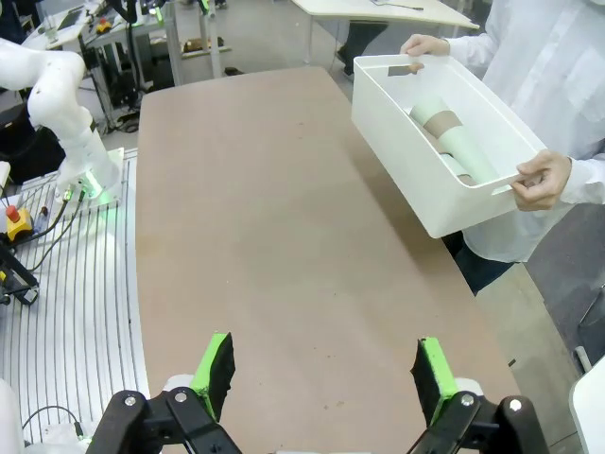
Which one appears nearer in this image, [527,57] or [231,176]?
[527,57]

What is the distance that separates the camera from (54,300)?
0.726 m

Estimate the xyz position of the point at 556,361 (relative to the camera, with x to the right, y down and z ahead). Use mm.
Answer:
(1195, 572, 1184)

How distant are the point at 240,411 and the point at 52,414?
1.679 feet

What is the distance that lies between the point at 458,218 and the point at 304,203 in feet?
1.034

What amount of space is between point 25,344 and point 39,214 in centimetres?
41.8

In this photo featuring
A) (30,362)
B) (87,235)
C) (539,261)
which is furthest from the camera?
(539,261)

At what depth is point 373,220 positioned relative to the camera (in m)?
0.639

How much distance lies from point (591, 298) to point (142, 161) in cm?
206.8

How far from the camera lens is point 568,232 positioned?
5.019 ft

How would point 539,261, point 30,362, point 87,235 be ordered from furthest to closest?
point 539,261, point 87,235, point 30,362

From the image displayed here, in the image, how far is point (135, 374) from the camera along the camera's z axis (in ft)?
2.154

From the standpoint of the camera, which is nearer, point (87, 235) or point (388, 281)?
point (388, 281)

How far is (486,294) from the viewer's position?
1437 millimetres

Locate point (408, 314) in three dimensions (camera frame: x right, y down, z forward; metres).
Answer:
(0.184, 0.126, 0.528)

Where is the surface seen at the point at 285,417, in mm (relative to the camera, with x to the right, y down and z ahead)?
(-14, 265, 461)

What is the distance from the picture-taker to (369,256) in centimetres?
59.7

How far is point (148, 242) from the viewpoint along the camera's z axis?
0.677m

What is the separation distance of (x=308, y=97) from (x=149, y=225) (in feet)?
1.772

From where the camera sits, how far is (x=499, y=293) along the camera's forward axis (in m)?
1.426

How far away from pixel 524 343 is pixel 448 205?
1.285m

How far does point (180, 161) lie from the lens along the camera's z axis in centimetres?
81.6
